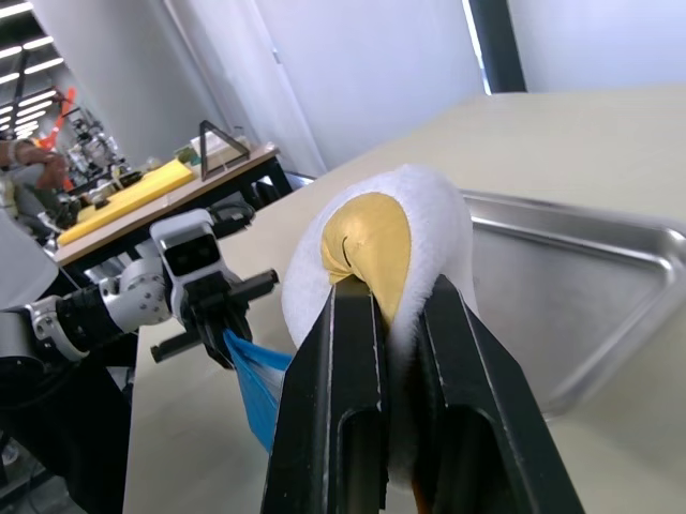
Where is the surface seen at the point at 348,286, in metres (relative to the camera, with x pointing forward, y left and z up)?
(0.078, -0.002, -0.007)

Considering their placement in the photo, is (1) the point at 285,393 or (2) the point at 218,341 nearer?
(1) the point at 285,393

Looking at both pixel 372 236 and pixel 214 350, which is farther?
pixel 214 350

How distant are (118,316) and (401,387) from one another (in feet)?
1.353

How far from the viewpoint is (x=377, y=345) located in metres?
0.063

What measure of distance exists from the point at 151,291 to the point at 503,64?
834 mm

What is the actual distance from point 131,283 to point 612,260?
43.1 cm

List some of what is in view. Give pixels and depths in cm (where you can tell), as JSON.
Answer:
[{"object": "pack", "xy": [257, 384]}, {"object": "toy", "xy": [376, 229], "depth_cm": 8.3}]

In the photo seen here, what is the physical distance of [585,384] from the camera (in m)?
0.242

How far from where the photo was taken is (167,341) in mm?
345

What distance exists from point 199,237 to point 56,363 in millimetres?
213

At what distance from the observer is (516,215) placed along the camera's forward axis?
1.423 feet

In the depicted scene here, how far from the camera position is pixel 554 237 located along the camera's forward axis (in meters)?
0.388

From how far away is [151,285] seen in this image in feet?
1.347

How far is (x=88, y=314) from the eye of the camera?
40.4cm

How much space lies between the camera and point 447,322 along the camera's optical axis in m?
0.066

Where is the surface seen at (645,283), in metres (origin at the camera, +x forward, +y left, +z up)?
(0.296, -0.220, -0.024)

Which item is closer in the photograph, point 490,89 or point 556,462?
point 556,462
